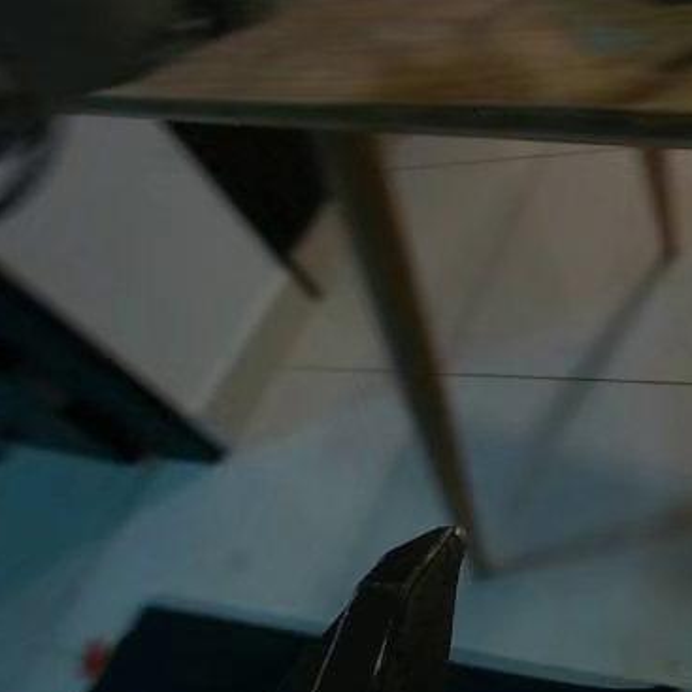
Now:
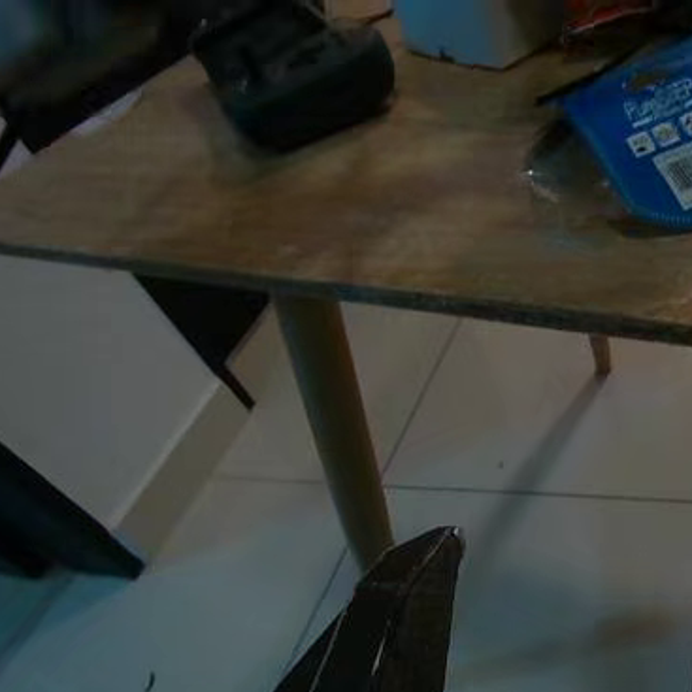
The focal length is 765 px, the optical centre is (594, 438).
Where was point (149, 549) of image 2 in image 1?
[230, 435]
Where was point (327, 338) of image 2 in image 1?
[373, 201]
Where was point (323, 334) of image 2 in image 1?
[369, 197]
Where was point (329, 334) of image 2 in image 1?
[374, 197]
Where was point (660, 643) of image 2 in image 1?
out of view
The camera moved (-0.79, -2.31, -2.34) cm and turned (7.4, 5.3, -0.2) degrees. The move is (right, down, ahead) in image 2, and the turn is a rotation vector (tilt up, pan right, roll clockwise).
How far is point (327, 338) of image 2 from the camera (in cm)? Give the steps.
Same point in image 1: (373, 201)
Lens distortion: small
Corrected for the turn = (373, 201) rotated by (-7.4, -5.3, 0.2) degrees = (303, 299)
Disparity in y = 299 - 338 = -39 px
Pixels from centre = 299 - 438 = -139 px
Depth = (focal length * move down - pixels from centre * move ahead) / disparity = (765 * (-2.31) - (-139) * (-2.34)) / (-39) = (-1767.15 - 325.26) / (-39) = -2092.41 / (-39) = 53.7 cm
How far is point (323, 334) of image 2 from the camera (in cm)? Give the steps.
Same point in image 1: (369, 197)
Lens distortion: small
Corrected for the turn = (369, 197) rotated by (-7.4, -5.3, 0.2) degrees = (299, 295)
Disparity in y = 295 - 334 = -39 px
Pixels from centre = 295 - 438 = -143 px
Depth = (focal length * move down - pixels from centre * move ahead) / disparity = (765 * (-2.31) - (-143) * (-2.34)) / (-39) = (-1767.15 - 334.62) / (-39) = -2101.77 / (-39) = 53.9 cm
